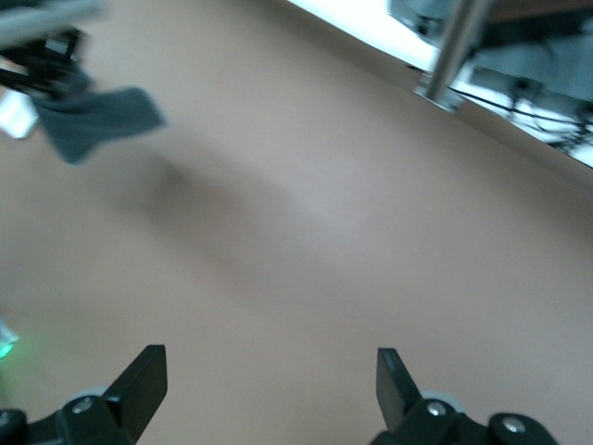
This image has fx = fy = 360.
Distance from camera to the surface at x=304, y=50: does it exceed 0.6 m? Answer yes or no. yes
